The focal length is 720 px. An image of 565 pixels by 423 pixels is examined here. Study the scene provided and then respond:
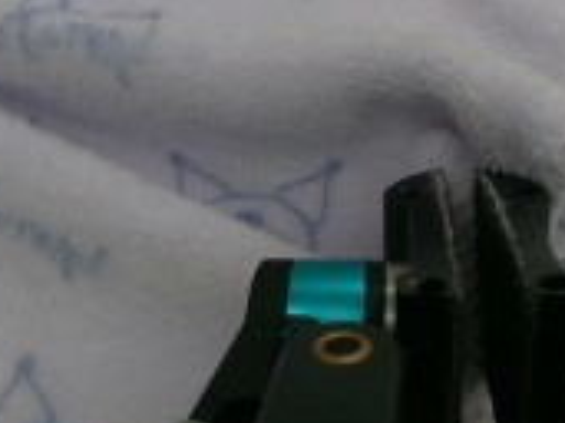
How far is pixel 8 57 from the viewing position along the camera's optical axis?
5.36 inches

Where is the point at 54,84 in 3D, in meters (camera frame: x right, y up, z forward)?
(-0.040, 0.023, 0.134)

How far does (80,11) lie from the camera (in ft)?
0.465

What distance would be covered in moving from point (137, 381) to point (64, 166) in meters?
0.041

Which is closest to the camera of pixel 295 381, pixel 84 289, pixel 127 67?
pixel 295 381

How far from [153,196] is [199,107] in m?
0.018

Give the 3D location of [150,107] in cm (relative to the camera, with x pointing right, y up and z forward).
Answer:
(-2.2, 1.8, 12.8)

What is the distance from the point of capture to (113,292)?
0.346ft

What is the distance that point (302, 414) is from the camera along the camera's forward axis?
6.2 cm

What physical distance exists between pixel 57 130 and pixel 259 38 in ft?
0.131

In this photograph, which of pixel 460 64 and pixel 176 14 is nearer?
pixel 460 64

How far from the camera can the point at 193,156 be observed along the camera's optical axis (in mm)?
126

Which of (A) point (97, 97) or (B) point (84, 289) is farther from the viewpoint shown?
(A) point (97, 97)

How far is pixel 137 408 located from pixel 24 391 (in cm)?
1.5

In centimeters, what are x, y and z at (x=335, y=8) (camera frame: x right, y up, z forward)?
(1.0, 3.8, 13.5)

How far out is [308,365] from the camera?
68mm

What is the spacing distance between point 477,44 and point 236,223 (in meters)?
0.055

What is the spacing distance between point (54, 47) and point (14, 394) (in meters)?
0.063

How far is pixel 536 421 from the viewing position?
7.4 cm

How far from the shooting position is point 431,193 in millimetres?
97

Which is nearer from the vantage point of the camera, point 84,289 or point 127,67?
point 84,289

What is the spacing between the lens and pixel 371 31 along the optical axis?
0.402ft

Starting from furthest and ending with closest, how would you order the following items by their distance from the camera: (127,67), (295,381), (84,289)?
1. (127,67)
2. (84,289)
3. (295,381)
